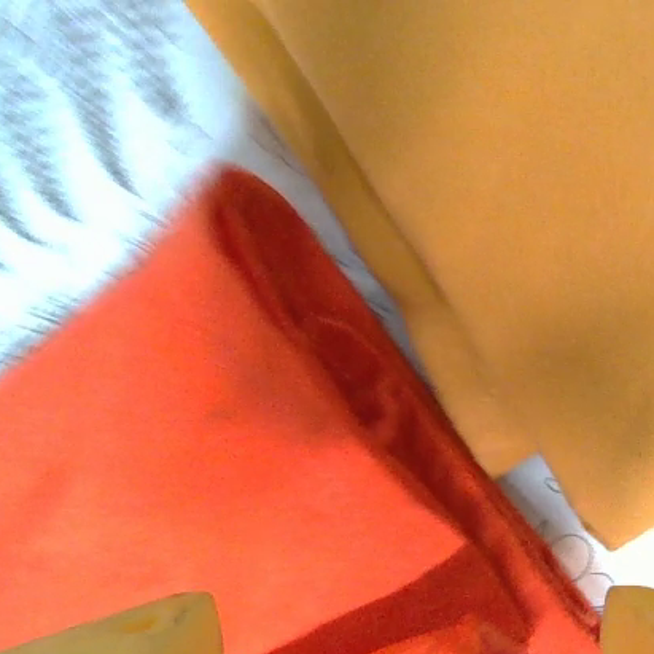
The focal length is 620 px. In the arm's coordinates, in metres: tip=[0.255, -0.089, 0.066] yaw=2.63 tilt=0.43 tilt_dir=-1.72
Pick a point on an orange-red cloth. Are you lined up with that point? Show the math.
Orange-red cloth: pixel (225, 433)
Where the gripper would land: (443, 529)
Error right in the image: about -0.051 m
Error up in the image: about 0.022 m
Image right, in the arm's axes = (cos(yaw), sin(yaw)) = (cos(2.63), sin(2.63)) = (-0.872, 0.490)
Image up, in the arm's axes = (-sin(yaw), cos(yaw)) = (-0.490, -0.872)
Move = error right * image right + error up * image up = -0.051 * (-0.872, 0.490) + 0.022 * (-0.490, -0.872) = (0.034, -0.044) m
New position = tip + move = (0.255, -0.089) + (0.034, -0.044) = (0.289, -0.133) m
Distance to move = sqrt(0.034^2 + (-0.044)^2) = 0.056 m
Lined up (within 0.02 m)? 0.056 >= 0.02, so no
